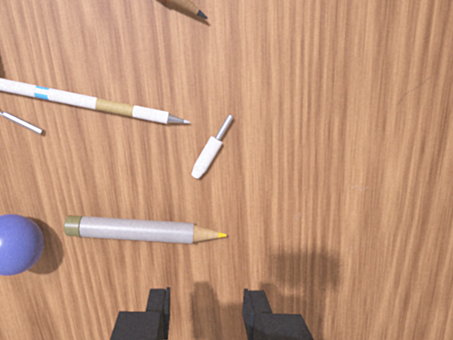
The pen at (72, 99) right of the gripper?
no
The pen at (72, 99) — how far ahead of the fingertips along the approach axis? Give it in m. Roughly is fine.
0.07 m more.
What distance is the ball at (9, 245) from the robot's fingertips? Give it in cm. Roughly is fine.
About 13 cm from the ball at (9, 245).
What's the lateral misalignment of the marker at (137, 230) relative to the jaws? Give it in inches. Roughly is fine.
Around 2 in left.
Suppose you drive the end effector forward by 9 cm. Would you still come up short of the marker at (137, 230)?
no
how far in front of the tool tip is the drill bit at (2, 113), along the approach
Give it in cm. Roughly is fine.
7 cm from the fingertips.
